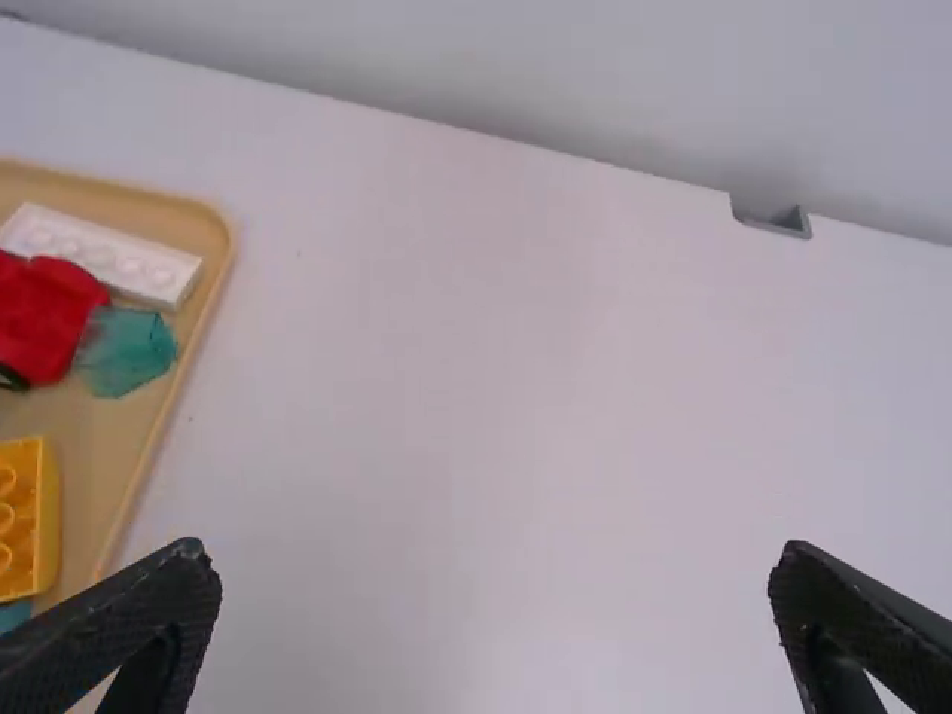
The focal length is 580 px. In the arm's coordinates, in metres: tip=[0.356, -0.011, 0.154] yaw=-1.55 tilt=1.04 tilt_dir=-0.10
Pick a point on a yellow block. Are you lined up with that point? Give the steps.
Yellow block: pixel (27, 518)
Spot straight below the gripper: (405, 673)
Offset right in the image ~ -0.155 m
Offset up in the image ~ 0.051 m
Image right, in the arm's axes = (cos(yaw), sin(yaw)) = (cos(-1.55), sin(-1.55)) = (0.021, -1.000)
Image up, in the arm's axes = (-sin(yaw), cos(yaw)) = (1.000, 0.021)
Move = offset right * image right + offset up * image up = -0.155 * (0.021, -1.000) + 0.051 * (1.000, 0.021) = (0.048, 0.156) m
Goal = tip + move = (0.356, -0.011) + (0.048, 0.156) = (0.404, 0.145) m
Distance to move = sqrt(0.048**2 + 0.156**2) = 0.163 m
Lined up (within 0.02 m)? 0.163 >= 0.02, so no
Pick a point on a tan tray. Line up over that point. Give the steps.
Tan tray: pixel (127, 448)
Spot straight below the gripper: (405, 673)
Offset right in the image ~ -0.136 m
Offset up in the image ~ 0.092 m
Image right, in the arm's axes = (cos(yaw), sin(yaw)) = (cos(-1.55), sin(-1.55)) = (0.021, -1.000)
Image up, in the arm's axes = (-sin(yaw), cos(yaw)) = (1.000, 0.021)
Move = offset right * image right + offset up * image up = -0.136 * (0.021, -1.000) + 0.092 * (1.000, 0.021) = (0.089, 0.138) m
Goal = tip + move = (0.356, -0.011) + (0.089, 0.138) = (0.445, 0.127) m
Distance to move = sqrt(0.089**2 + 0.138**2) = 0.164 m
Lined up before the move (within 0.02 m)? 0.164 >= 0.02, so no
